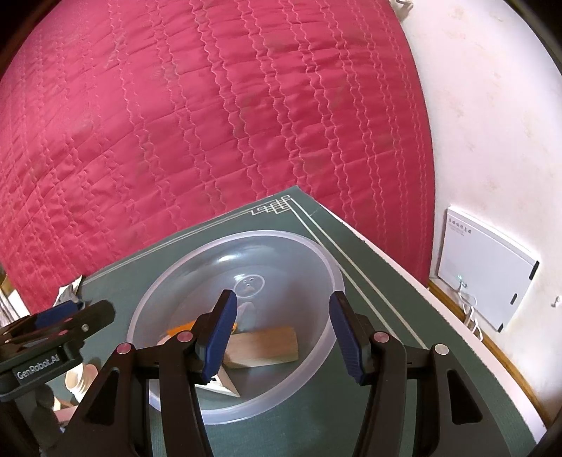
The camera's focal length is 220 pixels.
<question>Which lies at a shorter distance from the camera: the point at (229,82) or the point at (344,322)?</question>
<answer>the point at (344,322)</answer>
<question>Which lies at a shorter distance from the camera: the point at (341,239) or the point at (105,211)?</question>
<answer>the point at (341,239)</answer>
<question>Which lies at a shorter distance from the camera: the point at (215,387) or the point at (272,108)?</question>
<answer>the point at (215,387)</answer>
